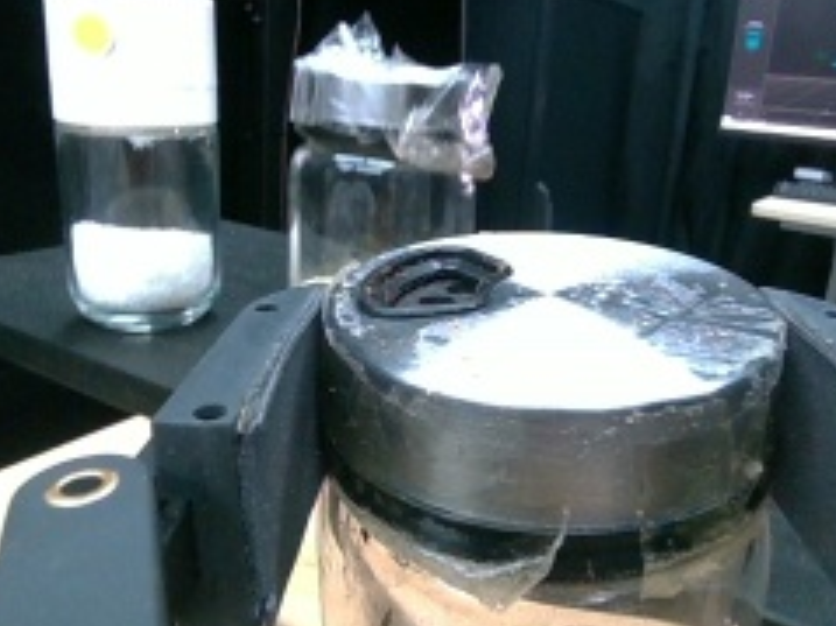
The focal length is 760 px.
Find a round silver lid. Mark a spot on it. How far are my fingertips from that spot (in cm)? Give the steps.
Where the fingertips would meet: pixel (534, 330), depth ≈ 11.2 cm
Round silver lid: pixel (554, 361), depth ≈ 7.4 cm
Forward = object depth - fingertip depth = 7.4 - 11.2 = -3.8 cm
Right of the fingertips ≈ -0.1 cm
Down from the fingertips ≈ 0.1 cm
Distance = √(forward² + right² + down²) = √((-3.8)² + (-0.1)² + 0.1²) = 3.8 cm
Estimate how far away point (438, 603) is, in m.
0.07
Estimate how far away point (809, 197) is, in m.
1.52
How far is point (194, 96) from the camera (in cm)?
28.5
